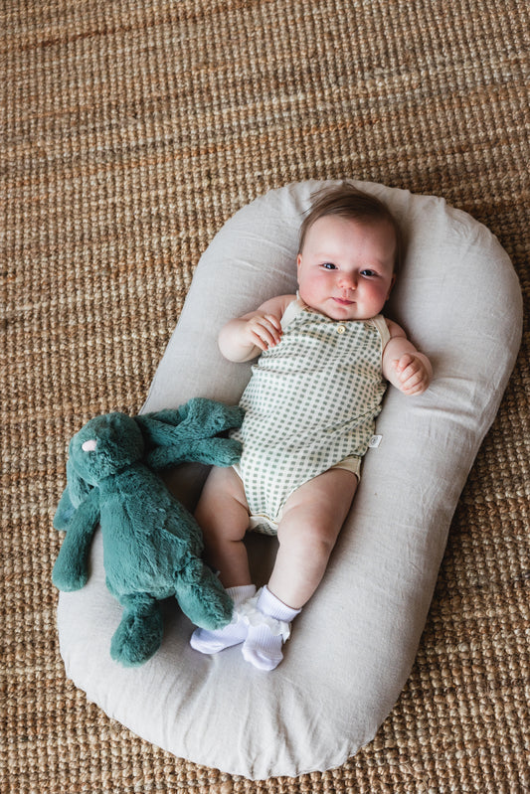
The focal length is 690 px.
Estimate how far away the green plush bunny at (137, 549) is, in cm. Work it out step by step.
Edges: (145, 413), (144, 663)
Real size ≈ 33.9 cm
Apparent size = √((145 − 144)² + (663 − 413)²) = 250 px
Distance from the camera = focal length × real size / apparent size = 690 × 33.9 / 250 = 93.6 cm
